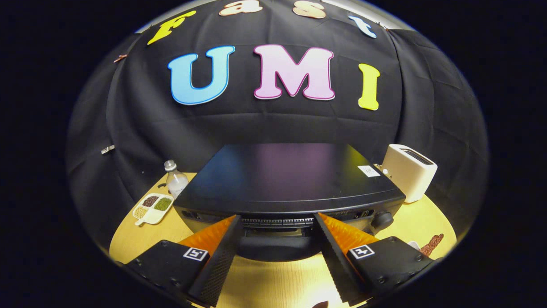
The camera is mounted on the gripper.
Q: From the camera, how far is the small white sticker @ [368, 170]? No need to be exact.
A: 20 cm
Q: What is the distance between the small white sticker @ [368, 170] and the black toaster oven @ [290, 181], measured point to point? No need to be exact.
A: 13 cm
Q: how far the round knob @ [381, 219] from point [242, 117]
No need to be exact.
A: 60 cm
Q: In terms of distance to the camera, which is greater: point [390, 182] or the round knob @ [381, 219]?
A: point [390, 182]
Q: Find the depth of the black toaster oven @ [290, 181]. No need to be exact.
A: 18 cm
Q: Find the distance between point [237, 59] and the camera. No need to be exact.
A: 48 cm
Q: What's the distance to point [157, 117] from the camera position? No need to be exact.
A: 52 cm
